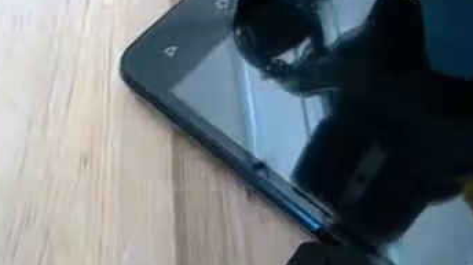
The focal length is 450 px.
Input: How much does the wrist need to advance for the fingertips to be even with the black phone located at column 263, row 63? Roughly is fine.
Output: approximately 2 inches
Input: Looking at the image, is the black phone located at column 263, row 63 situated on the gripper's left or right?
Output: left
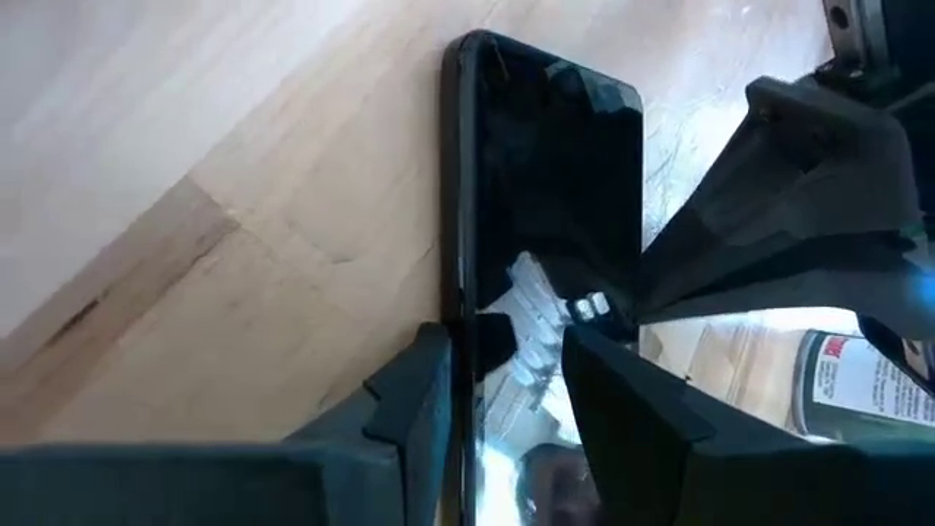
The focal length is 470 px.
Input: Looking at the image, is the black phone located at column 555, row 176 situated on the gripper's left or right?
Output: right
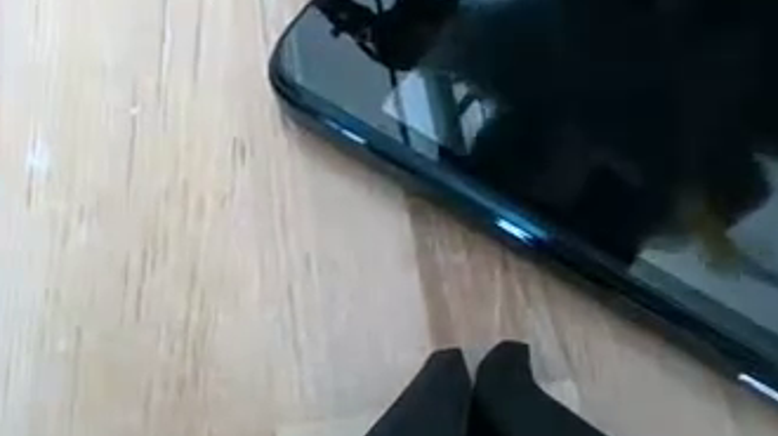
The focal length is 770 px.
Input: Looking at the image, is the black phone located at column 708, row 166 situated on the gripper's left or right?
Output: right
